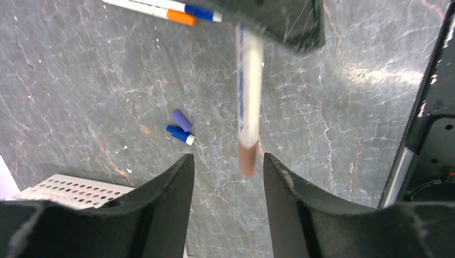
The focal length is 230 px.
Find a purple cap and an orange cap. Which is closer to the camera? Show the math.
Purple cap: pixel (181, 119), depth ≈ 31.3 cm
Orange cap: pixel (184, 18), depth ≈ 25.5 cm
Comparison: 25.5 < 31.3
Closer: orange cap
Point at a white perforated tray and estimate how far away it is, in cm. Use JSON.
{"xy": [81, 193], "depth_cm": 39.1}
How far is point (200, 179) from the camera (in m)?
0.361
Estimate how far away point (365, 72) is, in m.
0.238
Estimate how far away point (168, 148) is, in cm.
35.2
